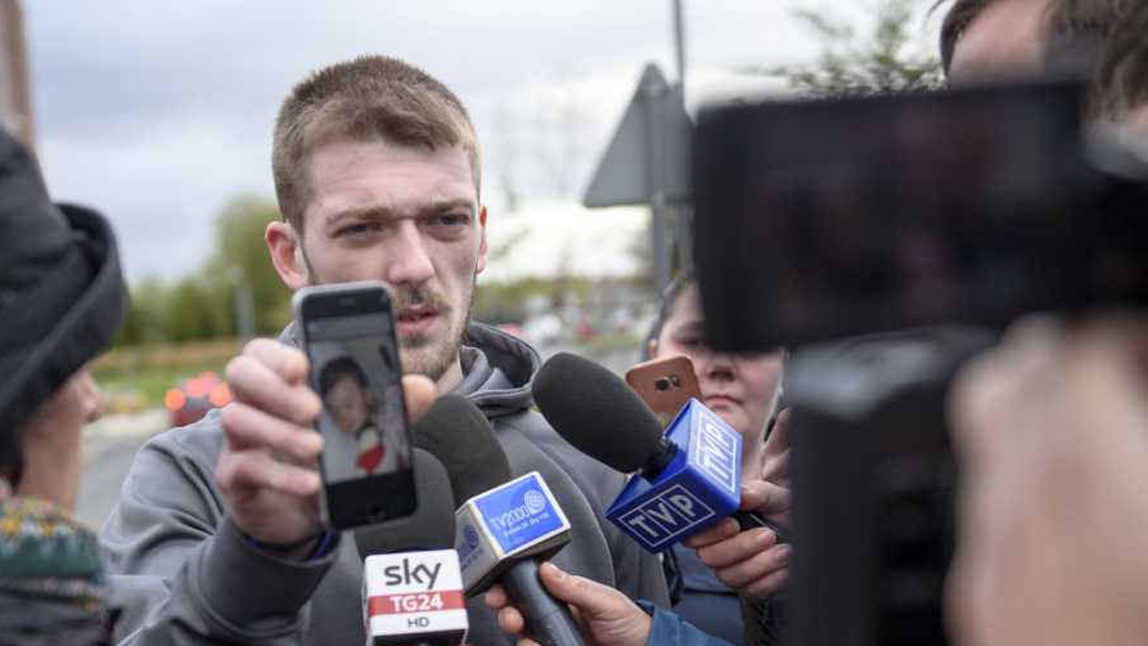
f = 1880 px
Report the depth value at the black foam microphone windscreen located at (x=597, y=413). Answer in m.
1.198 m
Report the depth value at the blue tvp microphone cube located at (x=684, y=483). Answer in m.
1.173 m
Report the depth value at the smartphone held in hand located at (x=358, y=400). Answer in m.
1.022 m
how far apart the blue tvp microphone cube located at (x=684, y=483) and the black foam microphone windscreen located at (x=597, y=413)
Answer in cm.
7.3 cm
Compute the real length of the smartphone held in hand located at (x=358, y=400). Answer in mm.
130 mm
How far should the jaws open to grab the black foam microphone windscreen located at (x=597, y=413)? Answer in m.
0.052 m
